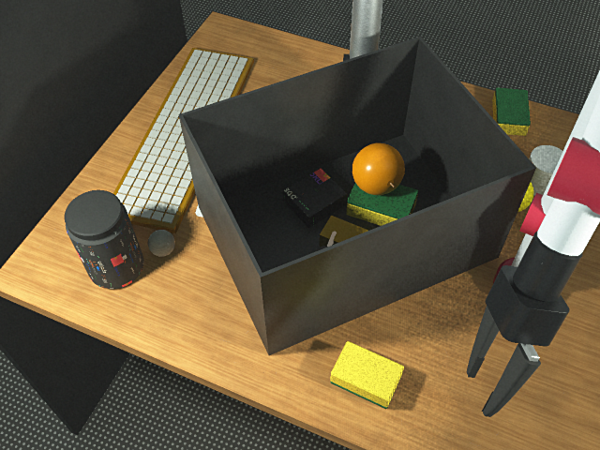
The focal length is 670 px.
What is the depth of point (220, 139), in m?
1.032
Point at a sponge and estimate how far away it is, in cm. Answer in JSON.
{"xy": [512, 111], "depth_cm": 122.4}
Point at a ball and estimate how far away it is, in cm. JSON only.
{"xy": [161, 243], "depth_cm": 105.4}
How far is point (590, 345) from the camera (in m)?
0.988
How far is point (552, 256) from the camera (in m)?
0.625
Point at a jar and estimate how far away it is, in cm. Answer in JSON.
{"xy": [104, 238], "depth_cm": 94.7}
